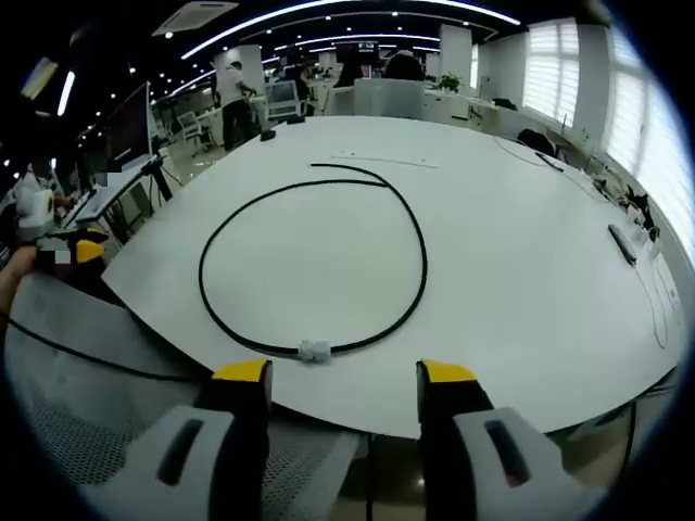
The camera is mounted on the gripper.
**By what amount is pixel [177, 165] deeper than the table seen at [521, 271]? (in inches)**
123.1 inches

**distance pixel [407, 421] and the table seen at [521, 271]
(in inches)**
11.0 inches

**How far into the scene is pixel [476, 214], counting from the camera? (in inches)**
15.2 inches

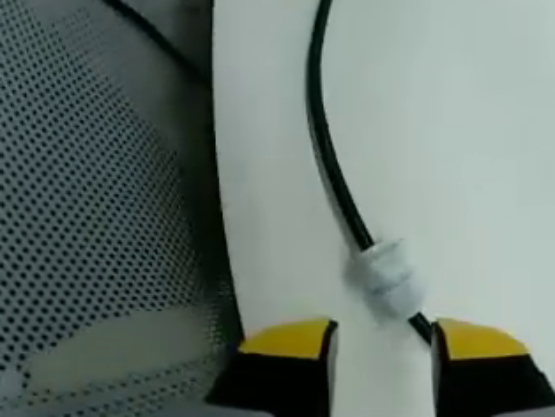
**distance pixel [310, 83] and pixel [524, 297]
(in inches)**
5.6 inches

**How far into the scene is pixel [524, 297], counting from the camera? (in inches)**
5.4 inches

